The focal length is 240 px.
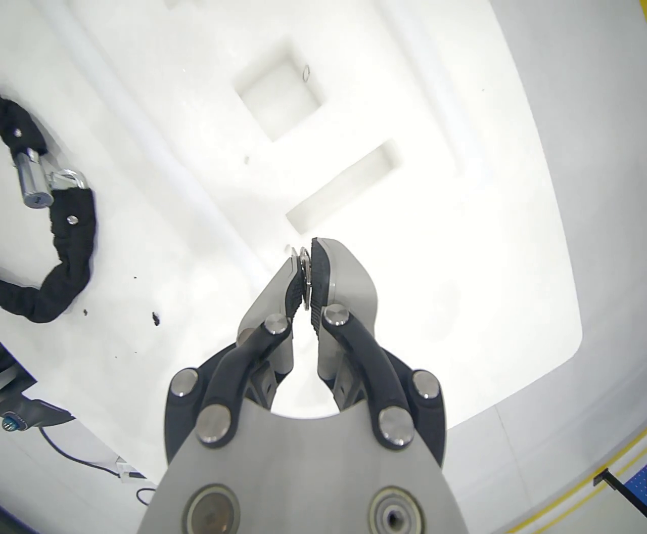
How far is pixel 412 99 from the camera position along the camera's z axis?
179 millimetres

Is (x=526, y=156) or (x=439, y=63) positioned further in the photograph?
(x=526, y=156)

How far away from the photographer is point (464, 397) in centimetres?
29.6

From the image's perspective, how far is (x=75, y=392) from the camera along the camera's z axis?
265 millimetres

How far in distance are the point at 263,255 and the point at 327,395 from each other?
19.6 centimetres

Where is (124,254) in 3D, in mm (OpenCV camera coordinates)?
(-181, -4, 227)

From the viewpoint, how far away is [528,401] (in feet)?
3.675

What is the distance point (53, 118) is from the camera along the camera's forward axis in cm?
19.0

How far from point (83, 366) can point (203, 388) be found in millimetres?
305

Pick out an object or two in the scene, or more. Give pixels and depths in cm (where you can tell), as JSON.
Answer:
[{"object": "cylinder", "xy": [32, 182]}, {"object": "small silver key", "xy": [304, 267]}, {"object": "foam tray", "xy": [355, 126], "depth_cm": 17.9}]

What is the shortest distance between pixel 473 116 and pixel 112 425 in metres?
0.523

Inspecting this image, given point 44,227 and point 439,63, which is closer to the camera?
point 439,63

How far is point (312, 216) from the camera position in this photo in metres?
0.195

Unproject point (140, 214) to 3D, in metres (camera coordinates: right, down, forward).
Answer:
(-0.159, -0.040, 0.217)

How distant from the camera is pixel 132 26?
148 millimetres

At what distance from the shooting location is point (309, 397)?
28.3 centimetres

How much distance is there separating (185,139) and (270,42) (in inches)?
3.59

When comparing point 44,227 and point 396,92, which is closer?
point 396,92
